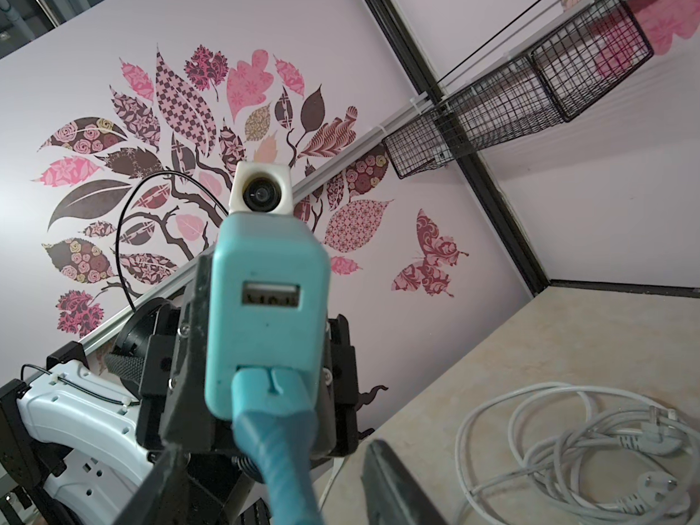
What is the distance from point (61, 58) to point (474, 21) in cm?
75.4

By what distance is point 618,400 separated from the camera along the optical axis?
1.824 feet

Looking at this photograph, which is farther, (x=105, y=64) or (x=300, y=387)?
(x=105, y=64)

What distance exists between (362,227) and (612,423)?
18.70 inches

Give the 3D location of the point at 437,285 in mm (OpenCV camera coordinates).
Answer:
(177, 43, 869)

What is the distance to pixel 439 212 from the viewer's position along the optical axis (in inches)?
34.24

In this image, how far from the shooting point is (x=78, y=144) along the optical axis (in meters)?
0.612

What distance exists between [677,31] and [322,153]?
51.0cm

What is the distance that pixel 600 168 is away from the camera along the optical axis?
2.287ft

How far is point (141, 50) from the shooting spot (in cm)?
64.7

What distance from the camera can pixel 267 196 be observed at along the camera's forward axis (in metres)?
0.201

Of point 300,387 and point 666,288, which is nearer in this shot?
point 300,387

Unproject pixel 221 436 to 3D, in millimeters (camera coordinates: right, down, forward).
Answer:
(-52, 64, 143)

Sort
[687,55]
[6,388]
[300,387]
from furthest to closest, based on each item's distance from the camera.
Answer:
1. [687,55]
2. [6,388]
3. [300,387]

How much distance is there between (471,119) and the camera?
0.790m

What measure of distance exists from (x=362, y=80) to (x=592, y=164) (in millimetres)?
434

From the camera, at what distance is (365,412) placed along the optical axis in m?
0.815

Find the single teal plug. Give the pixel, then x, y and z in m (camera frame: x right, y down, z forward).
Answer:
[271,394], at (-0.016, 0.025, 0.074)
